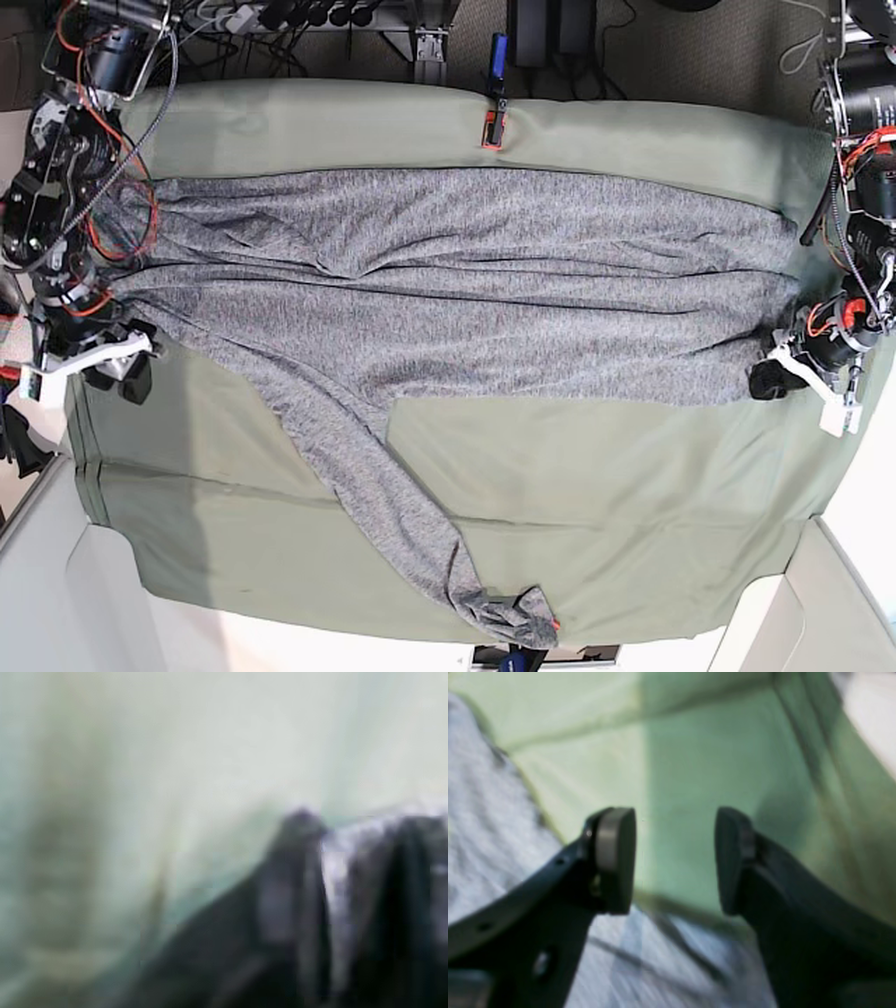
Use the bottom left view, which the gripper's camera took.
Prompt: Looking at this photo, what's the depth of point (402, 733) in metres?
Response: 0.136 metres

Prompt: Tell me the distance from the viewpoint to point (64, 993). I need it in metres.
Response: 0.118 metres

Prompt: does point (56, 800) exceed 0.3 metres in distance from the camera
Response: no

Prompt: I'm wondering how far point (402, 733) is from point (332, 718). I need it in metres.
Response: 0.017 metres

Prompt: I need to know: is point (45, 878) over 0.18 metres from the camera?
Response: no

